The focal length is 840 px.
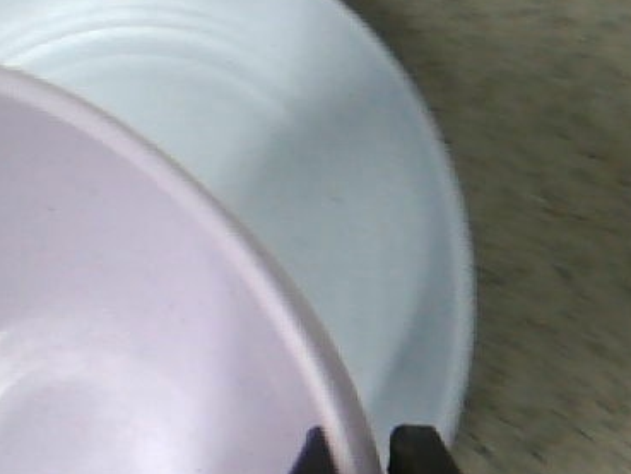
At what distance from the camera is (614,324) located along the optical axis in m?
0.23

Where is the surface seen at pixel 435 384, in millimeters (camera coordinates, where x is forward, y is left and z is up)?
(214, -31, -38)

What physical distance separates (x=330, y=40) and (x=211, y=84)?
0.126 feet

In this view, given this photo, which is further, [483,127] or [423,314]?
[483,127]

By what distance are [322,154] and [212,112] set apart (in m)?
0.04

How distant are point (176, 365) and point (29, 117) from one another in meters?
0.04

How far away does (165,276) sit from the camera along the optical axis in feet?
0.45

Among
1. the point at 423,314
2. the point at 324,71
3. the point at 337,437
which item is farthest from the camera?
the point at 324,71

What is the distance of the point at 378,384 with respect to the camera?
23.0 cm

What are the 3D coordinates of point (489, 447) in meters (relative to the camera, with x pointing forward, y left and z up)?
(0.231, -0.049, -0.059)

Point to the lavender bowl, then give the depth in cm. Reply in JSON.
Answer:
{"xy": [35, 406], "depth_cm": 15.1}

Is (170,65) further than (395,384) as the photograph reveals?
Yes

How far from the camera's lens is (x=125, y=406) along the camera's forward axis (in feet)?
0.47

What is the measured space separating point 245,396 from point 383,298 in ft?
0.34

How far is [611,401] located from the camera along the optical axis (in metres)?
0.23

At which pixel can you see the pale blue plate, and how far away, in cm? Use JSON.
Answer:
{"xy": [257, 100], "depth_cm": 25.0}

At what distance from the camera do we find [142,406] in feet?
0.47

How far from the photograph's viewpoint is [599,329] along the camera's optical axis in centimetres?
23.2

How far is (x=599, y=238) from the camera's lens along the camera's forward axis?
0.24 metres
